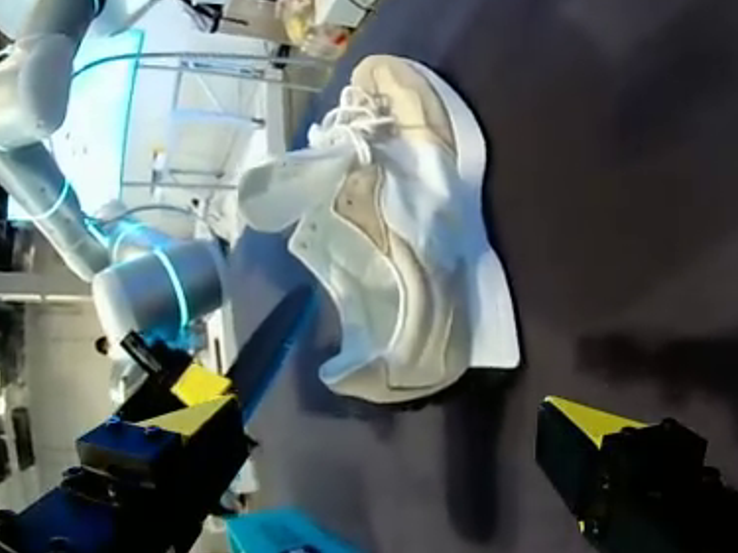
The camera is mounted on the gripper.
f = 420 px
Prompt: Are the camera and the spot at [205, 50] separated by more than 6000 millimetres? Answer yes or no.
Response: no

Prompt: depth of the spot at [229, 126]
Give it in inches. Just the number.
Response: 135.1

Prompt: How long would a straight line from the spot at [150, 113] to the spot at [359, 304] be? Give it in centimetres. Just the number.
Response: 353.1

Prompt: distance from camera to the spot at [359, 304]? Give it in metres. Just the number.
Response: 0.301

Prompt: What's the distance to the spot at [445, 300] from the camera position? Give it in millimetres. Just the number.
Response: 244

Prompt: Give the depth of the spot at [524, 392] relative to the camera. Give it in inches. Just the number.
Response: 10.2

